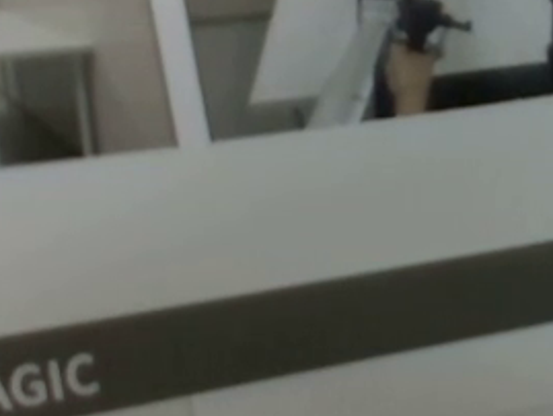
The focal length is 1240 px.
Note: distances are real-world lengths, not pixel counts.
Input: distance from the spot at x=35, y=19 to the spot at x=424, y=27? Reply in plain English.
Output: It comes to 3.2 centimetres.
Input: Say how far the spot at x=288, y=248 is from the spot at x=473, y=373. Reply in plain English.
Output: Around 2.1 centimetres.
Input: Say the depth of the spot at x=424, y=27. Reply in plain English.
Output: I'd estimate 10.9 centimetres.
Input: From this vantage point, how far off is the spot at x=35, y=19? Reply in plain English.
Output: It's roughly 10.2 centimetres from the lens.
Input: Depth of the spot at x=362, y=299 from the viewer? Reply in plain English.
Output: It's 10.5 centimetres away.
